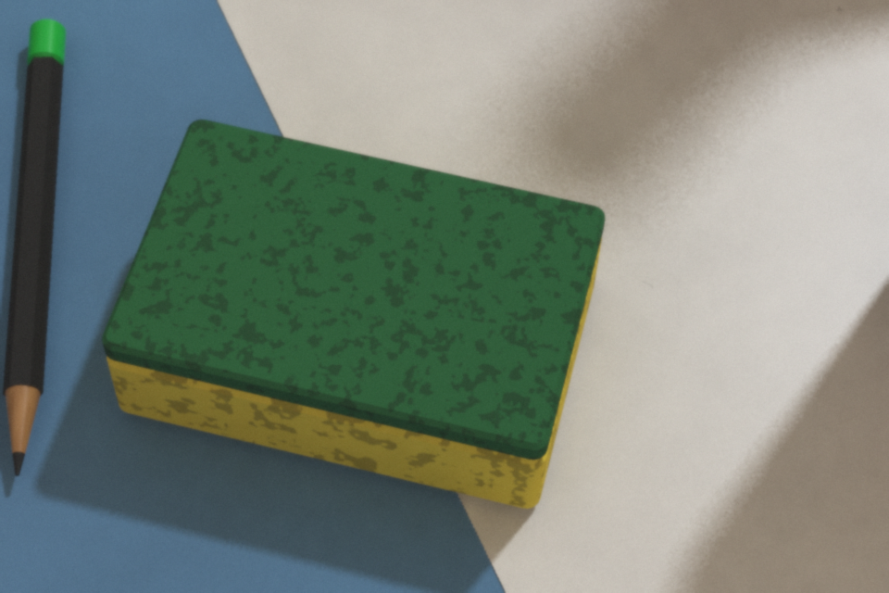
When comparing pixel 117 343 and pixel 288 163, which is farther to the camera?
pixel 288 163

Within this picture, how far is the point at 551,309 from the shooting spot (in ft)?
1.201

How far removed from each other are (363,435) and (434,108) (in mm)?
95

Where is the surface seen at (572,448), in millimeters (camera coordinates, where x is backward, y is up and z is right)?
(-382, -31, 26)

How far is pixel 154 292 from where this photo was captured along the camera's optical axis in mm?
366

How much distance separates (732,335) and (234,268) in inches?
4.20

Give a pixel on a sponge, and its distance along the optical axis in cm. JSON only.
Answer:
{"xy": [356, 311], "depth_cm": 36.5}

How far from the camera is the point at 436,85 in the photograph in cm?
43.0

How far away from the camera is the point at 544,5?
0.444 metres

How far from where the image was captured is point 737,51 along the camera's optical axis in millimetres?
438

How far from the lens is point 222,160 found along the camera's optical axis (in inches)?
15.09

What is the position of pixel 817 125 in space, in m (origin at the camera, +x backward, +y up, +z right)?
(-0.427, 0.039, 0.085)

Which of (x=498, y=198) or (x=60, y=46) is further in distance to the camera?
(x=60, y=46)

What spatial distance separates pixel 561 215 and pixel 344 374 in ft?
0.186

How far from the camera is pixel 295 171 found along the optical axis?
1.254 ft

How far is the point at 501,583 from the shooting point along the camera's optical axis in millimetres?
366

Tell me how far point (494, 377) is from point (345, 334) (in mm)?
30

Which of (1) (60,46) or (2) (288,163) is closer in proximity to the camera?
(2) (288,163)
